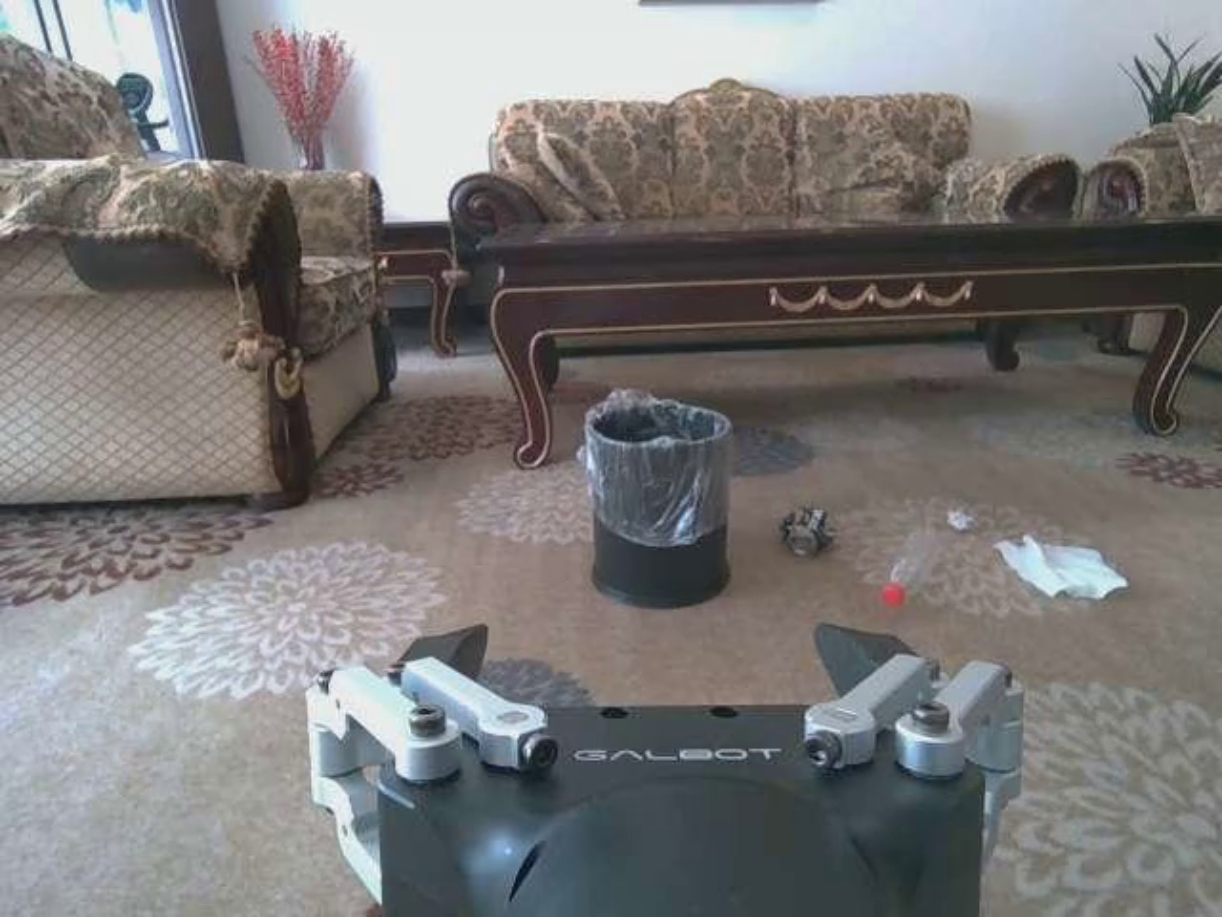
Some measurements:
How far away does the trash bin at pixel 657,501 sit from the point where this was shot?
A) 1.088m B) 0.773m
A

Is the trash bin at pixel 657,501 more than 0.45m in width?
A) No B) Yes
A

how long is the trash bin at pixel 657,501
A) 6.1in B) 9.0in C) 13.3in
C

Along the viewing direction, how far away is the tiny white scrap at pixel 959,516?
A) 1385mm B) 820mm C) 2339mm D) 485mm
A

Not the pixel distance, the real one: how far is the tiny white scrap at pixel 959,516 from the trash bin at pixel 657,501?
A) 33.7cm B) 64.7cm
B

